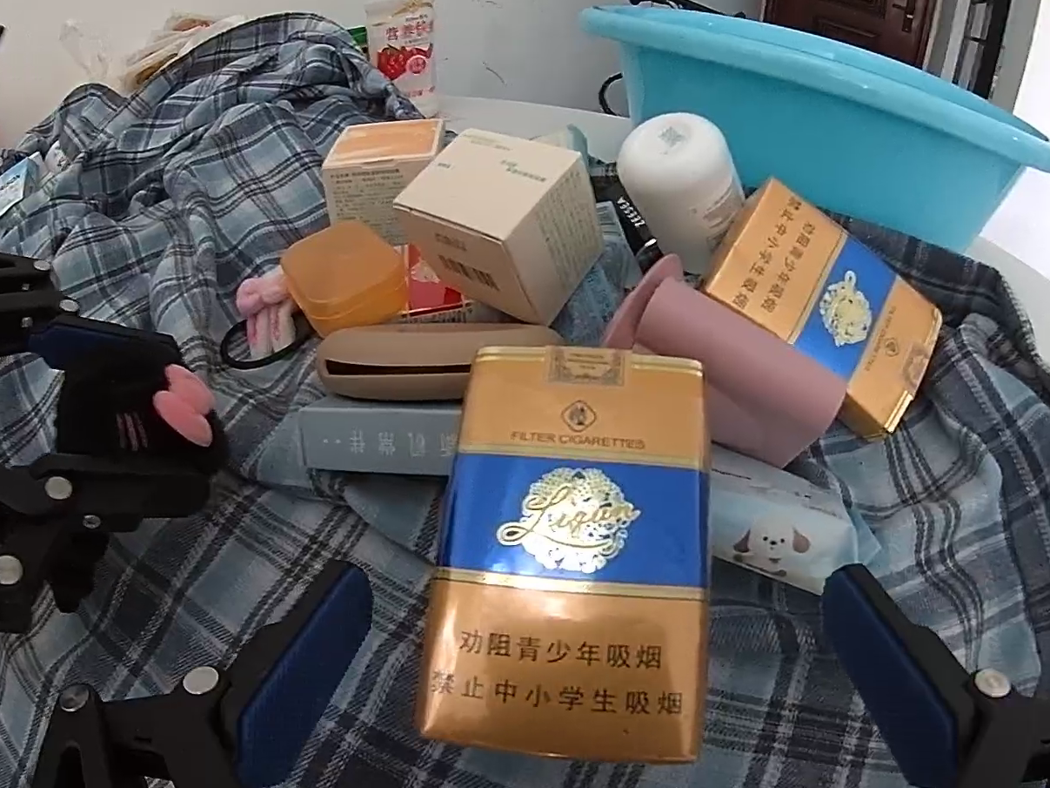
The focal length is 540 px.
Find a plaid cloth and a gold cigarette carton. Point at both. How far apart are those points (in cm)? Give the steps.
Plaid cloth: at (1018, 522), depth: about 14.1 cm
Gold cigarette carton: at (568, 589), depth: about 9.4 cm
Offset in the image plane: about 15.4 cm
Depth offset = 14.1 - 9.4 = 4.7 cm
Distance = sqrt(offset in the image plane^2 + depth offset^2) = sqrt(15.4^2 + 4.7^2) = 16.1 cm
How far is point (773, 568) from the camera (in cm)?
12.1
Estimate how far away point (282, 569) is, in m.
0.141
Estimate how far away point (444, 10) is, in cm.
88.3
